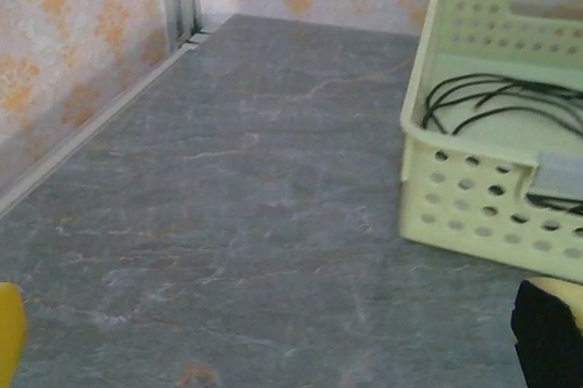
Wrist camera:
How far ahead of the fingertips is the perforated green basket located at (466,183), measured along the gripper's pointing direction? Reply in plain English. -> 5.9 inches or so.
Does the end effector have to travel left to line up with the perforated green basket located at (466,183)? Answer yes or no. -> no
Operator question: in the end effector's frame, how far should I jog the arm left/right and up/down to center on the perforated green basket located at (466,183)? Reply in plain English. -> The gripper should go 4.1 inches right and 2.7 inches down.
